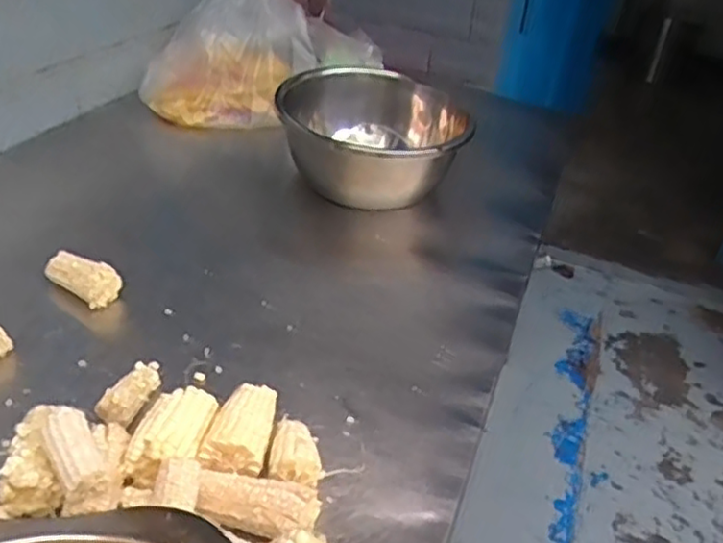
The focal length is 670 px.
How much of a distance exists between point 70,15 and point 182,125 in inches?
9.21

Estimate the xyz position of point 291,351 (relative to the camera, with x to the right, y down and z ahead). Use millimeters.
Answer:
(-77, 88, 746)

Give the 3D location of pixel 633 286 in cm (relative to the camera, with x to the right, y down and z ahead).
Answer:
(83.9, 4.7, 205.5)

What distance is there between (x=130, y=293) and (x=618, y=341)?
4.762 ft

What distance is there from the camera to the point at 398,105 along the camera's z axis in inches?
43.73

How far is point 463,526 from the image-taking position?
50.57 inches

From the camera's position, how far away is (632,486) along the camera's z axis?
4.717 feet

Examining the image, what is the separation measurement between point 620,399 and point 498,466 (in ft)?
1.495

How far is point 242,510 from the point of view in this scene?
1.779 ft

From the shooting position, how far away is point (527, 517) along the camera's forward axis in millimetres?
1325

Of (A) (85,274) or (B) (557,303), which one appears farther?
(B) (557,303)

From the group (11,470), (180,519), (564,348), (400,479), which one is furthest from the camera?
(564,348)

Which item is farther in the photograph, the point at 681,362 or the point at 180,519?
the point at 681,362

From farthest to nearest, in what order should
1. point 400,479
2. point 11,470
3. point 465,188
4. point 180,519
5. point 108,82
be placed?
point 108,82
point 465,188
point 400,479
point 11,470
point 180,519

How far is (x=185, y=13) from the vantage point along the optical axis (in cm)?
136.4

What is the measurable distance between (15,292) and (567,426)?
1213 mm

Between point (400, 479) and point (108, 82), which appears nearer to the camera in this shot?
point (400, 479)

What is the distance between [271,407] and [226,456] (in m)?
0.073

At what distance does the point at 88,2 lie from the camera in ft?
3.637

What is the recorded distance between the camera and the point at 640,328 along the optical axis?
6.276ft

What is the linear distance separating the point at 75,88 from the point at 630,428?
139.5 cm

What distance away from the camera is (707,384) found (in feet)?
5.732

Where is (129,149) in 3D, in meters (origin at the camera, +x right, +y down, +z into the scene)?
(-0.369, -0.194, 1.084)
